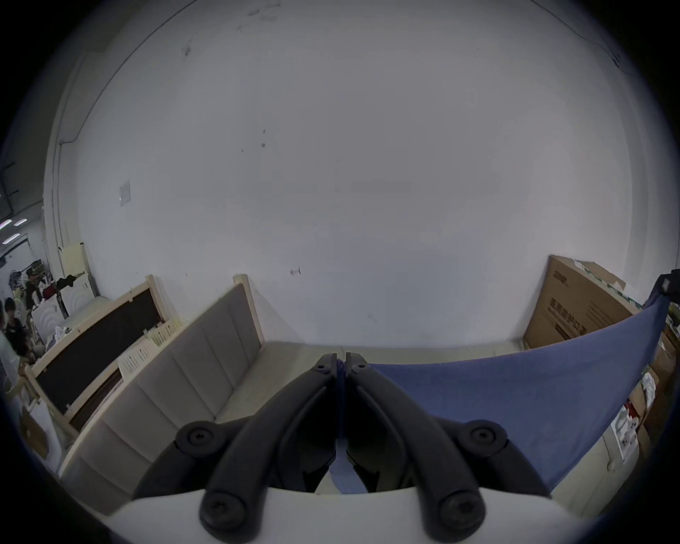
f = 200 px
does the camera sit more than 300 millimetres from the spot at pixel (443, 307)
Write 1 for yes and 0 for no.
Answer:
1
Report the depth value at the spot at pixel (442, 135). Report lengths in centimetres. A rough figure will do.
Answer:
Approx. 57 centimetres
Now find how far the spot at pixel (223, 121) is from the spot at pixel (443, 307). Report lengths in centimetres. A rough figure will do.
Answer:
Approx. 131 centimetres
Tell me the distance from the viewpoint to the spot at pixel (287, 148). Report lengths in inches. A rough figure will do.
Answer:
Approx. 26 inches
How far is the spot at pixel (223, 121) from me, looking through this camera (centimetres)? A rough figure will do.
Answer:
Approx. 64 centimetres
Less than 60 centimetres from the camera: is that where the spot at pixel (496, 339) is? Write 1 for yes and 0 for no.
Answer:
0
